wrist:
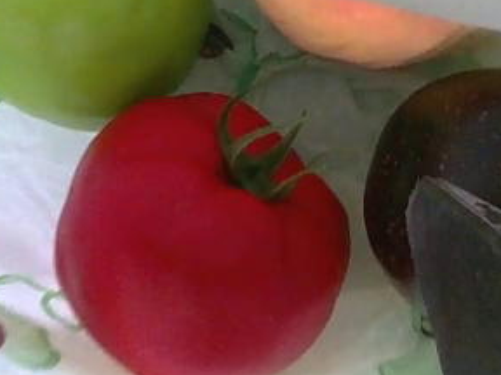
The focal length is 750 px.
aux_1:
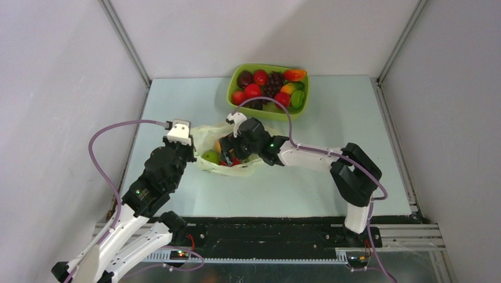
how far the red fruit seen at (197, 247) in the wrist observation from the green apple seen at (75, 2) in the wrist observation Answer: roughly 72 millimetres
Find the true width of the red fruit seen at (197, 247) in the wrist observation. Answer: Approximately 76 millimetres.
